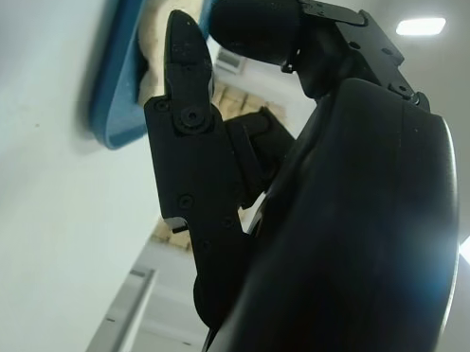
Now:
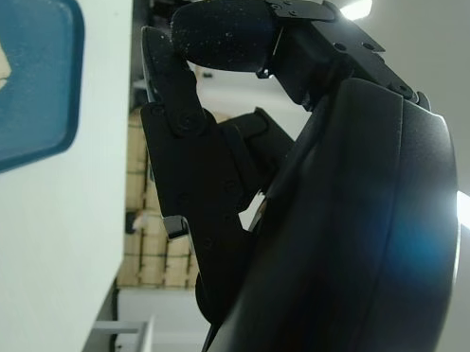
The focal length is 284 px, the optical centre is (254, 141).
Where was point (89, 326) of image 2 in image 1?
[134, 261]
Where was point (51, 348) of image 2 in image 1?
[115, 271]
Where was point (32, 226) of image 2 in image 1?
[140, 170]
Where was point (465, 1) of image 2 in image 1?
out of view
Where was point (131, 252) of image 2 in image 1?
hidden
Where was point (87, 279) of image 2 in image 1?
[146, 221]
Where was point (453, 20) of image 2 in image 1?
out of view
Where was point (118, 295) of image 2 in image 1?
hidden
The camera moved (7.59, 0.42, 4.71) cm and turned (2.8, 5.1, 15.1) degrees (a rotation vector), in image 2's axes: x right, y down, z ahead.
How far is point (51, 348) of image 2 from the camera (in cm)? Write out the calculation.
In image 1: (115, 271)
Lens distortion: too large to triangulate
Estimated depth ≈ 36.6 cm
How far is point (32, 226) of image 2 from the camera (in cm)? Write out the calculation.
In image 1: (140, 170)
Lens distortion: small
Corrected for the turn = (140, 170) rotated by (-2.8, -5.1, -15.1) degrees = (123, 219)
Shift in x = 123 - 32 = 91 px
Pixels from centre = 123 - 254 = -131 px
Depth = (focal length * move right - pixels from centre * move ahead) / shift = (284 * 7.59 - (-131) * 4.71) / 91 = (2155.56 - (-617.01)) / 91 = 2772.57 / 91 = 30.5 cm
